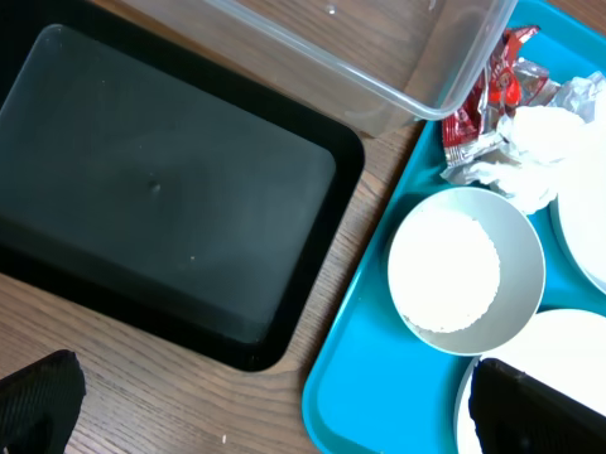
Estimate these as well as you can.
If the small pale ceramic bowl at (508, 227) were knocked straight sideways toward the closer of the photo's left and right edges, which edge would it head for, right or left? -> Right.
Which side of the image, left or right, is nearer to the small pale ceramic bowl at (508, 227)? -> Right.
